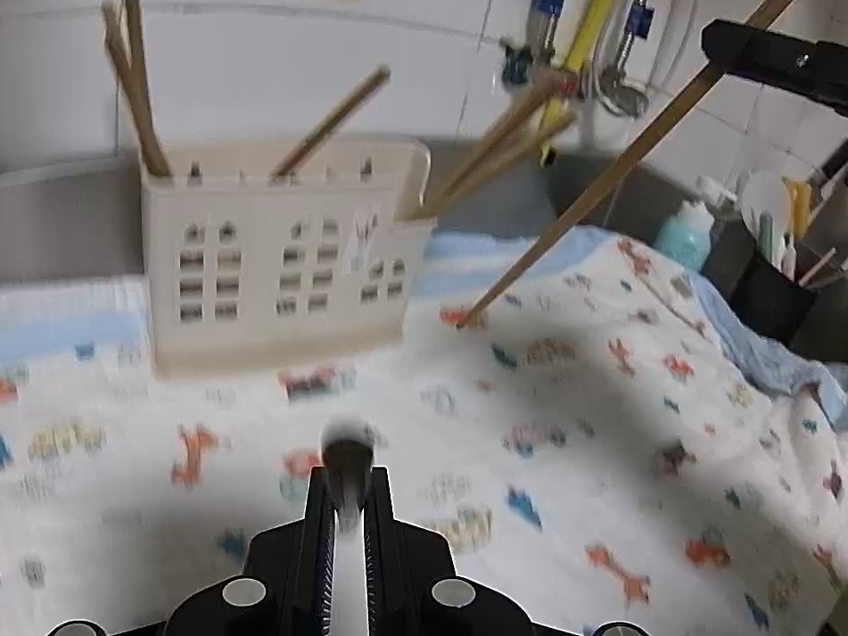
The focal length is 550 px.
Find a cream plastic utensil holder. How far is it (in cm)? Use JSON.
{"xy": [263, 273], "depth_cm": 33.0}
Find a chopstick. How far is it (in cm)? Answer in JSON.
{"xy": [377, 79], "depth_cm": 25.0}
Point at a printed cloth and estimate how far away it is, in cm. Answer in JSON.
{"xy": [590, 450], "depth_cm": 37.1}
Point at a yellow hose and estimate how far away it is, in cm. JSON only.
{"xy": [585, 28], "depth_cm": 48.1}
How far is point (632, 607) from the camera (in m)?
0.27
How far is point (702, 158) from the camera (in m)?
0.58
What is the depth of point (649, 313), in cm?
54.6
